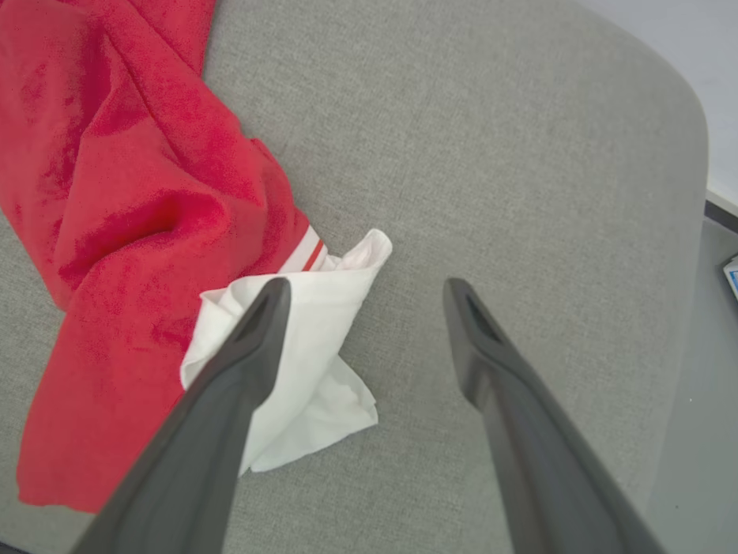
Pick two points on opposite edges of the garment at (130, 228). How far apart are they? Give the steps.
Real size ≈ 13.0 cm
Edge pixels: (25, 247), (293, 200)
Apparent size = √((293 − 25)² + (247 − 200)²) = 272 px
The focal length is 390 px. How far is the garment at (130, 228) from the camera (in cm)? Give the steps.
Depth = focal length × real size ÷ apparent size = 390 × 13.0 ÷ 272 = 18.6 cm
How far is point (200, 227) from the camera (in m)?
0.174
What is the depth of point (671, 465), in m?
0.683
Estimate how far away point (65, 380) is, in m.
0.168
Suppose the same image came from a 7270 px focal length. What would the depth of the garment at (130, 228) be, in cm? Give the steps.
Depth = focal length × real size ÷ apparent size = 7270 × 13.0 ÷ 272 = 347.5 cm
